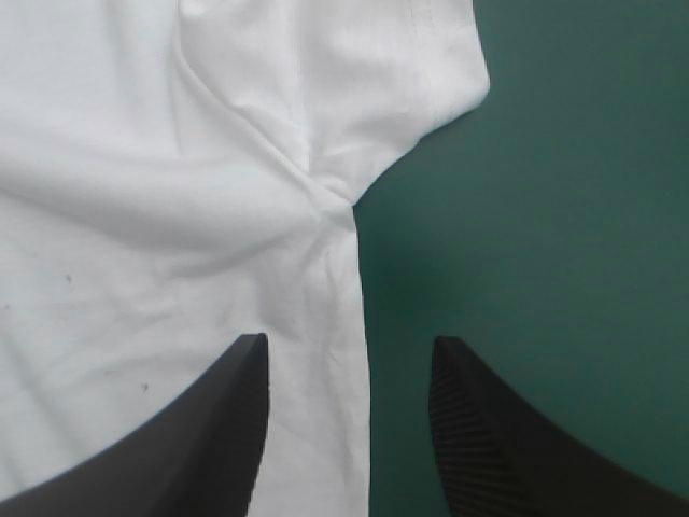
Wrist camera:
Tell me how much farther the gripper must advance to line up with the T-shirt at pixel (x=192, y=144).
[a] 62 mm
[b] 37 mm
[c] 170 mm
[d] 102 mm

d

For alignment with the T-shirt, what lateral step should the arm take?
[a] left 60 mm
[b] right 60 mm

a

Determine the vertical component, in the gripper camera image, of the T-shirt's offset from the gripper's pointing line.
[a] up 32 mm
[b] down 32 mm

a

